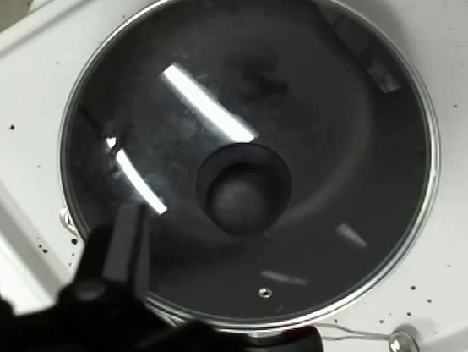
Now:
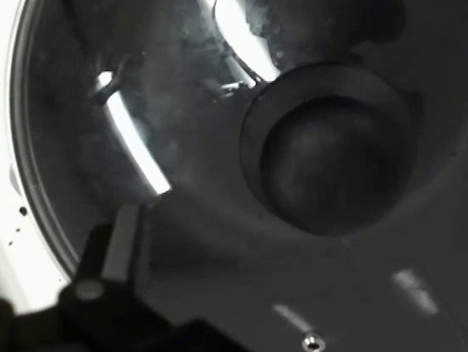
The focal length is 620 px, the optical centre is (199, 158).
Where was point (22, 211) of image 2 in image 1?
[73, 241]
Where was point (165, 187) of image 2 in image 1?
[166, 210]
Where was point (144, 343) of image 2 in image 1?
on the gripper
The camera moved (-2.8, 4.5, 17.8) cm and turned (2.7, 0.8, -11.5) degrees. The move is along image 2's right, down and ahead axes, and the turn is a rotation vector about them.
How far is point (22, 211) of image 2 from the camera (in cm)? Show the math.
Same point in image 1: (73, 241)
Lens distortion: small
With the camera's turn undone = (73, 241) rotated by (-2.7, -0.8, 11.5) degrees = (46, 243)
Shift in y = 243 - 211 = 32 px
Pixels from centre = 243 - 158 = 85 px
Depth = (focal length * move down - pixels from centre * move ahead) / shift = (620 * 4.5 - 85 * 17.8) / 32 = (2790 - 1513) / 32 = 1277 / 32 = 39.9 cm
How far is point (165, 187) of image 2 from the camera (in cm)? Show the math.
Same point in image 1: (166, 210)
Lens distortion: small
With the camera's turn undone = (166, 210) rotated by (-2.7, -0.8, 11.5) degrees = (144, 231)
Shift in y = 231 - 187 = 44 px
Pixels from centre = 231 - 158 = 73 px
Depth = (focal length * move down - pixels from centre * move ahead) / shift = (620 * 4.5 - 73 * 17.8) / 44 = (2790 - 1299.4) / 44 = 1490.6 / 44 = 33.9 cm
